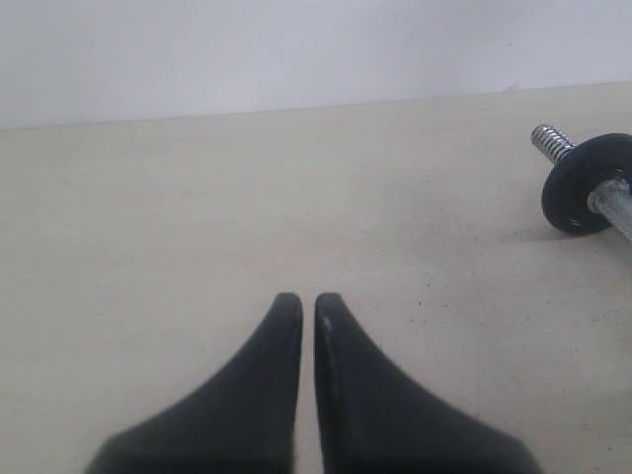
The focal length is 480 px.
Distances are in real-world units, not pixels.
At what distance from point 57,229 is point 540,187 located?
0.48 meters

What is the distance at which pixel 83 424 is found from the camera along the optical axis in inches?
11.94

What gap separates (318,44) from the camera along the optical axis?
0.62 metres

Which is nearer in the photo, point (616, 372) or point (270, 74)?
point (616, 372)

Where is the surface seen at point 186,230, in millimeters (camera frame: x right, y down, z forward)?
(-122, 15, 466)

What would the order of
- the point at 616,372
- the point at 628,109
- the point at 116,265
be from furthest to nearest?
the point at 628,109, the point at 116,265, the point at 616,372

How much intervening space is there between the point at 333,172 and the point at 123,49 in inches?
11.90

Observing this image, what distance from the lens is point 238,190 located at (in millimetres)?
520

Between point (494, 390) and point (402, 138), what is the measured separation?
0.35m

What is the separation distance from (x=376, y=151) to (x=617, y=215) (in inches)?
10.43

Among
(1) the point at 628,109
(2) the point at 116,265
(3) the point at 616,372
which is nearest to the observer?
(3) the point at 616,372

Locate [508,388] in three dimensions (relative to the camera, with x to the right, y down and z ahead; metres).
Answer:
(0.121, 0.108, 0.305)

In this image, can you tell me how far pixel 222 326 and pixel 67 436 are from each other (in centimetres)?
11.6

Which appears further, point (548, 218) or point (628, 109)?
point (628, 109)

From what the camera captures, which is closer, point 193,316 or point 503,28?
point 193,316

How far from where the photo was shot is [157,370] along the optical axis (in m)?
0.33

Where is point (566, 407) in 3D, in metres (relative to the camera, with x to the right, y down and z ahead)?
(0.151, 0.115, 0.293)

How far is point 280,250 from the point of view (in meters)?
0.43

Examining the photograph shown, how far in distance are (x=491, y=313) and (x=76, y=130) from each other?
22.76 inches

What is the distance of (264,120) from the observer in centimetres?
66.3

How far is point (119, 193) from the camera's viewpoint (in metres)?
0.53

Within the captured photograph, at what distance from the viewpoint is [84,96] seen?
0.63 meters

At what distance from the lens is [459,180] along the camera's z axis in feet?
1.66
